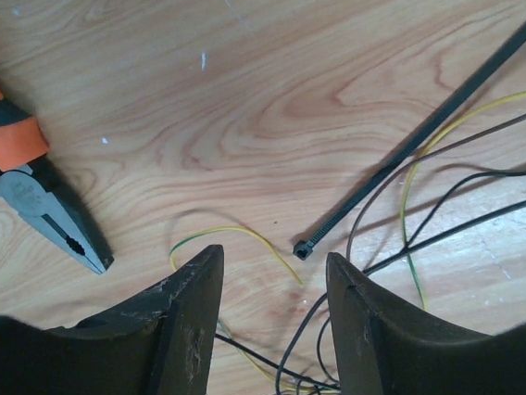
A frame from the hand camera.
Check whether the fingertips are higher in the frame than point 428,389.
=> Yes.
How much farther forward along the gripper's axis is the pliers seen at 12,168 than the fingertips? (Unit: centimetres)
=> Approx. 3.7 cm.
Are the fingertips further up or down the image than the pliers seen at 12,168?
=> The fingertips are further down in the image.
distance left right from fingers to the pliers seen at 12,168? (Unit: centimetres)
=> Probably 12.1 cm left.
